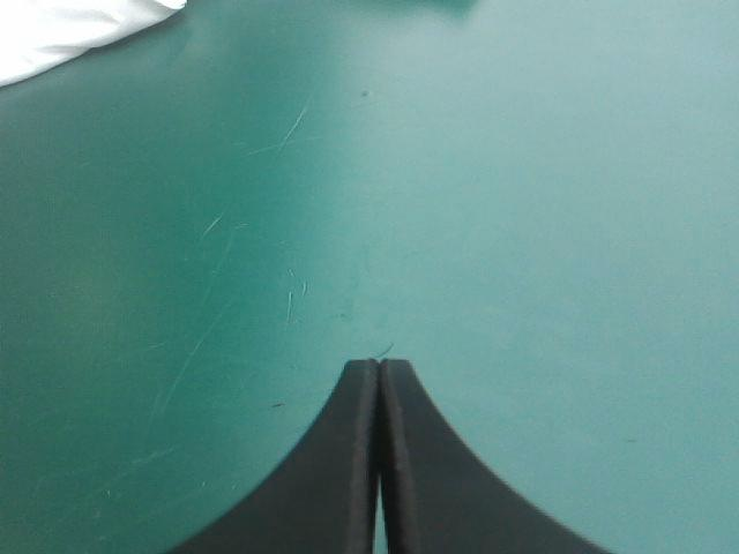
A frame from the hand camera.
Find the distance between the T-shirt located at x=69, y=29 and the camera.
a) 67 centimetres
b) 34 centimetres
c) 17 centimetres
d) 9 centimetres
b) 34 centimetres
distance left right from fingers to the T-shirt located at x=69, y=29?
a) 18 centimetres left
b) 18 centimetres right
a) 18 centimetres left
